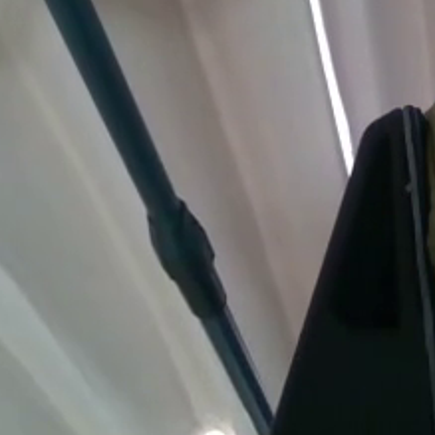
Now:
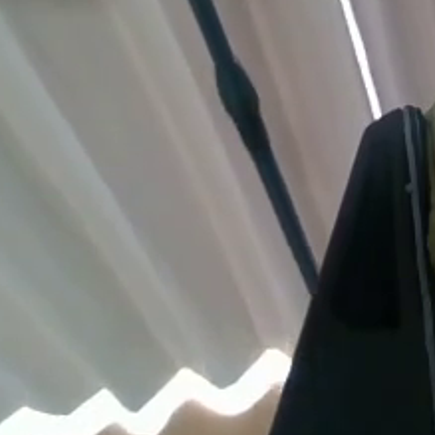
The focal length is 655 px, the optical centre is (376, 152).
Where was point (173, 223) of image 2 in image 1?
[98, 311]
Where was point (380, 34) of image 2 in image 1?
[368, 104]
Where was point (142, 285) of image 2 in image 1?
[57, 377]
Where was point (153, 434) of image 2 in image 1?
out of view
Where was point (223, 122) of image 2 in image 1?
hidden
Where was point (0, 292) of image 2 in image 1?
out of view
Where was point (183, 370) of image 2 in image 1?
out of view
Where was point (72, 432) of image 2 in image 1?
out of view
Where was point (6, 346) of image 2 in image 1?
out of view
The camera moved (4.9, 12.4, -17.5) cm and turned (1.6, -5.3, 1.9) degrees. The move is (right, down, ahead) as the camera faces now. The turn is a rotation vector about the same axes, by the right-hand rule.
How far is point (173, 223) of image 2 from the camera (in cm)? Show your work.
In image 1: (98, 311)
Lens distortion: small
With the camera's turn undone = (98, 311) rotated by (-1.6, 5.3, -1.9) degrees = (171, 333)
Shift in y = 333 - 223 = 110 px
Pixels from centre = 333 - 152 = 181 px
Depth = (focal length * move down - pixels from centre * move ahead) / shift = (655 * 12.4 - 181 * (-17.5)) / 110 = (8122 - (-3167.5)) / 110 = 11289.5 / 110 = 102.6 cm
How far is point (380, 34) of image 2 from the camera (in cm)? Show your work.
In image 1: (368, 104)
Lens distortion: small
With the camera's turn undone = (368, 104) rotated by (-1.6, 5.3, -1.9) degrees = (427, 122)
Shift in y = 122 - 34 = 88 px
Pixels from centre = 122 - 152 = -30 px
Depth = (focal length * move down - pixels from centre * move ahead) / shift = (655 * 12.4 - (-30) * (-17.5)) / 88 = (8122 - 525) / 88 = 7597 / 88 = 86.3 cm
